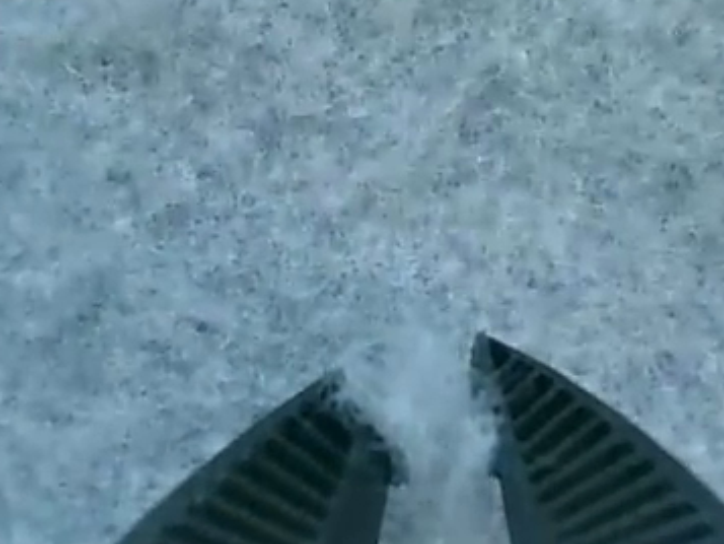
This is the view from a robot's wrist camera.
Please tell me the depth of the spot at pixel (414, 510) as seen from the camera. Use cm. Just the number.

12.1

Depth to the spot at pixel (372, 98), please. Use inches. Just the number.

5.3

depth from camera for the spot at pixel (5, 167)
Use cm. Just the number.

14.2

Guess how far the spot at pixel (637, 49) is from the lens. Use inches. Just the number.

5.1

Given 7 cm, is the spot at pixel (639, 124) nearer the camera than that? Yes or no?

No

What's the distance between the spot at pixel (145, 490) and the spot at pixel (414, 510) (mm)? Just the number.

41

